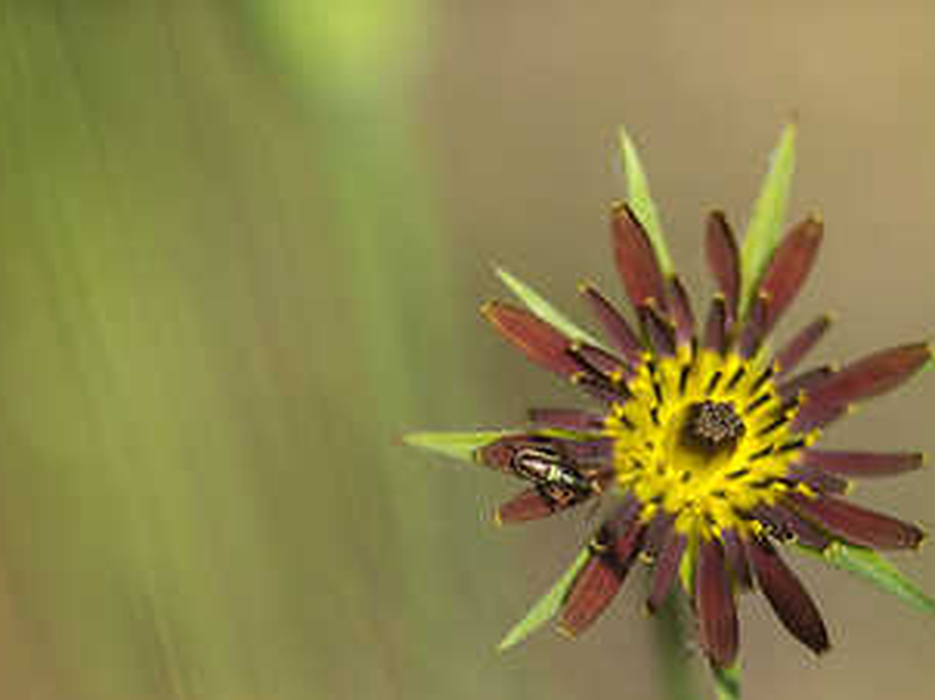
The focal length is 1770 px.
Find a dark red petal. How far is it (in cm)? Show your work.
Pixel: (856, 521)
Edge pixels: (784, 500), (921, 543)
Size in the image = sqrt((921 - 784)**2 + (543 - 500)**2) = 144 px
Physical size ~ 1.3 cm
Distance = focal length * physical size / size in the image = 1770 * 1.3 / 144 = 16.0 cm
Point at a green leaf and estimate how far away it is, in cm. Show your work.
Pixel: (769, 215)
Edge pixels: (741, 314), (794, 125)
Size in the image = sqrt((794 - 741)**2 + (314 - 125)**2) = 196 px
Physical size ~ 1.8 cm
Distance = focal length * physical size / size in the image = 1770 * 1.8 / 196 = 16.3 cm
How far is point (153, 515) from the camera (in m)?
0.214
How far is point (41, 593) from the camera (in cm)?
21.3
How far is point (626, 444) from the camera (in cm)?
16.4
